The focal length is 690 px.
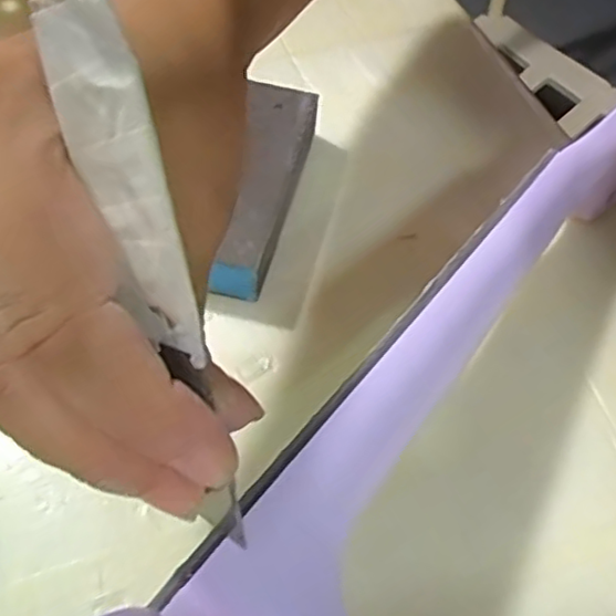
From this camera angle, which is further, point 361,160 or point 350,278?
point 361,160

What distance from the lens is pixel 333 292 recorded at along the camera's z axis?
0.281 metres

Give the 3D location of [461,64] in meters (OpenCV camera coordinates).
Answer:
(0.081, -0.128, 0.364)

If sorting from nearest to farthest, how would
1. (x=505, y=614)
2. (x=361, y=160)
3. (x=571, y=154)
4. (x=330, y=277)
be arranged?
(x=505, y=614), (x=571, y=154), (x=330, y=277), (x=361, y=160)

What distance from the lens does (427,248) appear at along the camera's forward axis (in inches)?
11.59

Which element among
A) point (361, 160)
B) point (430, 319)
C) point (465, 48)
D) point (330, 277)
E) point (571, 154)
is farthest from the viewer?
point (465, 48)

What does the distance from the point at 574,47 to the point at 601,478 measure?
1.521 m

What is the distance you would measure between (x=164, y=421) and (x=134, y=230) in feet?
0.105

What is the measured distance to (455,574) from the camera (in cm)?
22.4

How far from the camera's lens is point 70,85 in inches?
4.11

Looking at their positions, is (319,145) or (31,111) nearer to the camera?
(31,111)

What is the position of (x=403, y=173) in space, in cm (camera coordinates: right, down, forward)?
(4.4, -6.2, 31.8)

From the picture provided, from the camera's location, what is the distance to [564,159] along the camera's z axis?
257 millimetres

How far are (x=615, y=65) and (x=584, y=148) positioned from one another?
1440mm

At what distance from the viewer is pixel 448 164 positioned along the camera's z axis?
0.322 meters

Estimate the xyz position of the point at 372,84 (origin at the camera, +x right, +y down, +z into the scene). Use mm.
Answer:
(32, -113, 347)

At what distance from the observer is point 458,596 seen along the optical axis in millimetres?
222

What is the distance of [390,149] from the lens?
32.7cm

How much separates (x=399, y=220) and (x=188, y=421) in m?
0.203

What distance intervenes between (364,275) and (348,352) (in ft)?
0.126

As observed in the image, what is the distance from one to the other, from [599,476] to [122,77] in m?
0.215

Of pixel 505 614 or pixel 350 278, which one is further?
pixel 350 278

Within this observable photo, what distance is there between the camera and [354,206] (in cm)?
30.6
